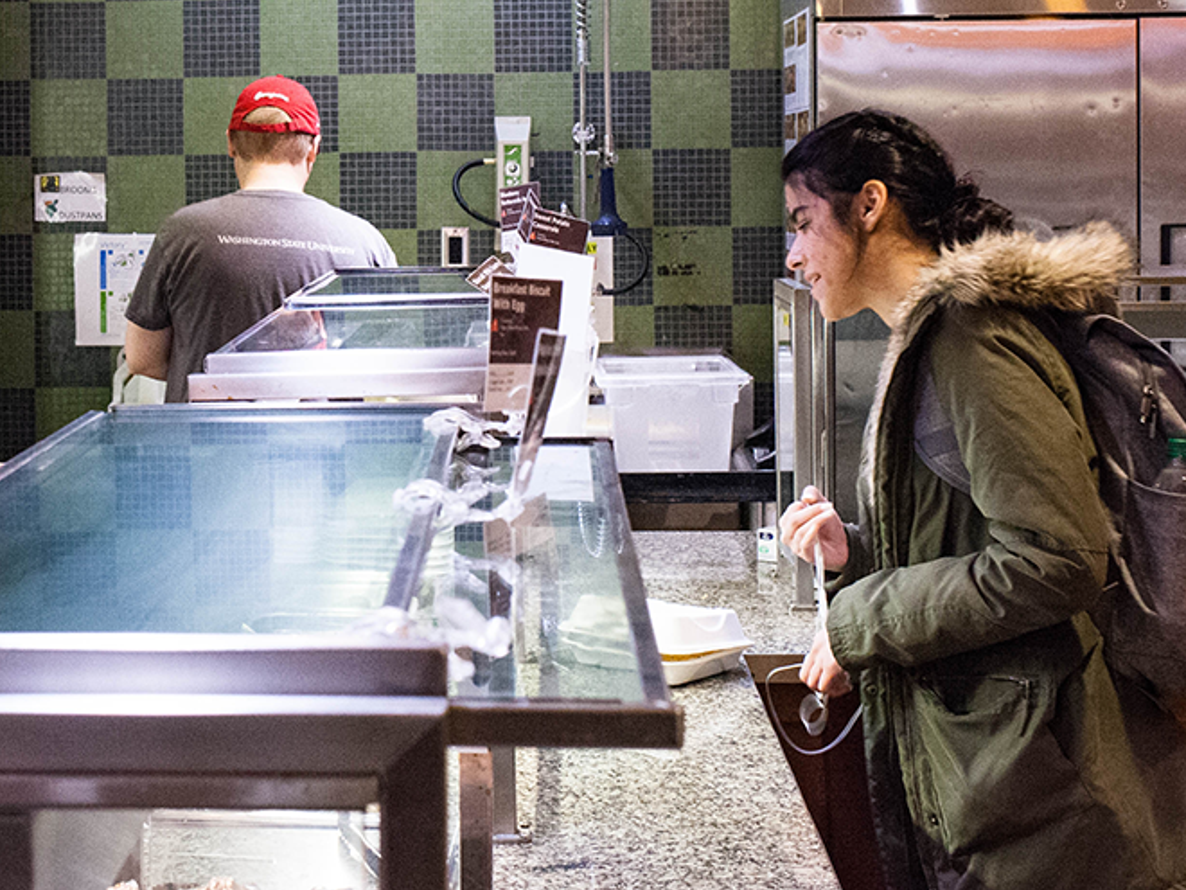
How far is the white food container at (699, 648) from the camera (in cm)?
280.3
